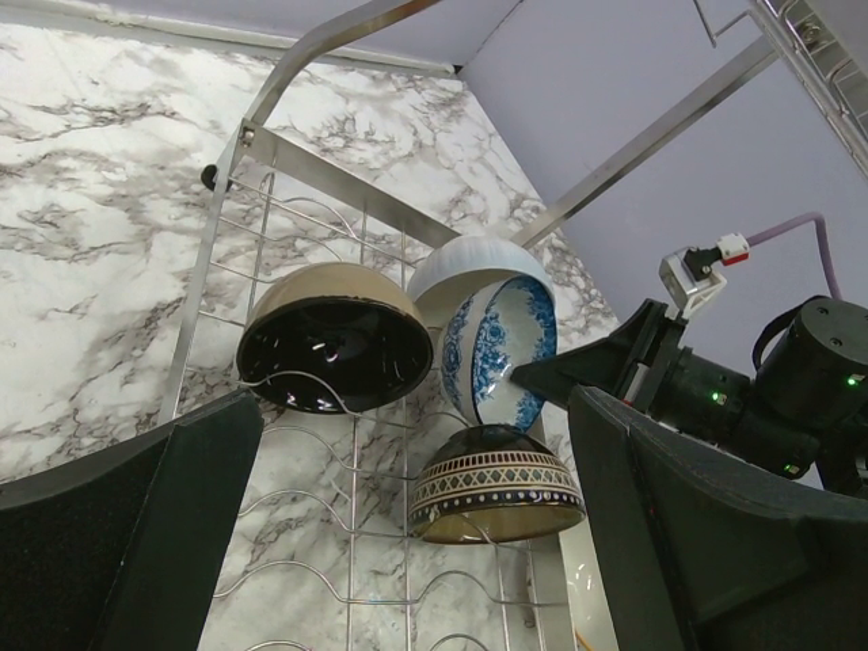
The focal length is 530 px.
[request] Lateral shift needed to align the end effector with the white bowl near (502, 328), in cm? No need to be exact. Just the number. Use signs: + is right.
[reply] 6
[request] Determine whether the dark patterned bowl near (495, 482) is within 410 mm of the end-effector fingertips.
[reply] Yes.
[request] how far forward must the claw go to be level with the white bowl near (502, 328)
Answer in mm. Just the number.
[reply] 188
